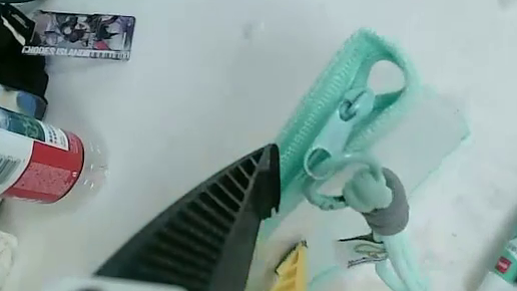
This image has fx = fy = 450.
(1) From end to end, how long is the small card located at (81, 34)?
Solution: around 9.5 centimetres
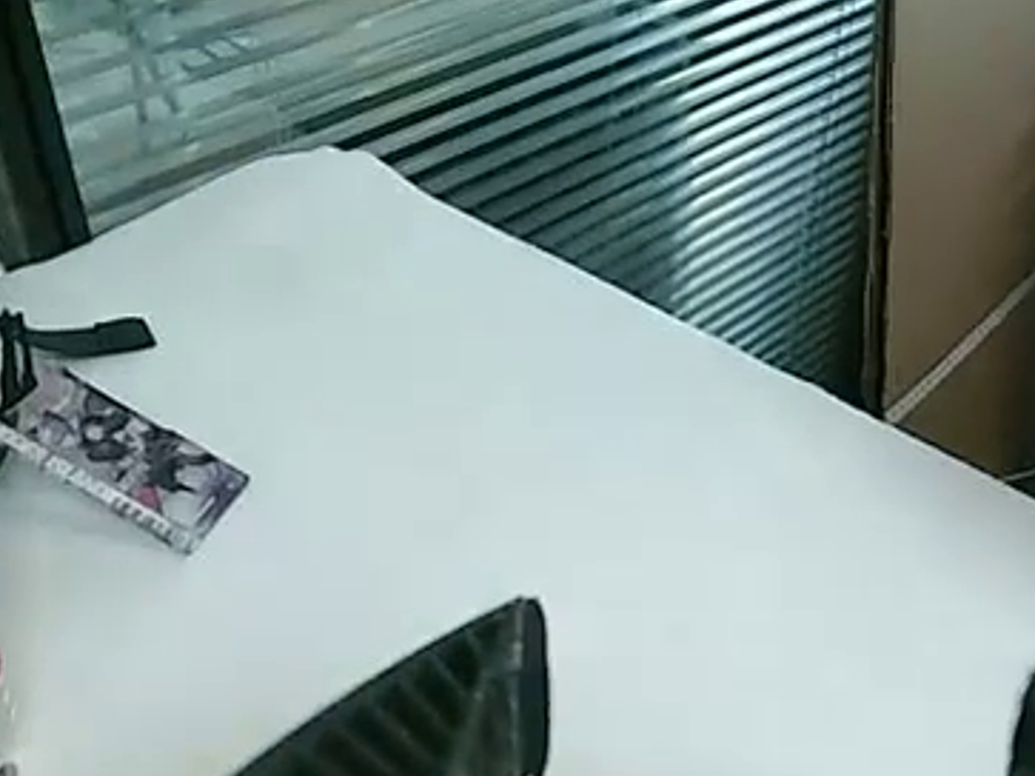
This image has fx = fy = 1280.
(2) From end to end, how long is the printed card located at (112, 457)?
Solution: around 9.4 centimetres
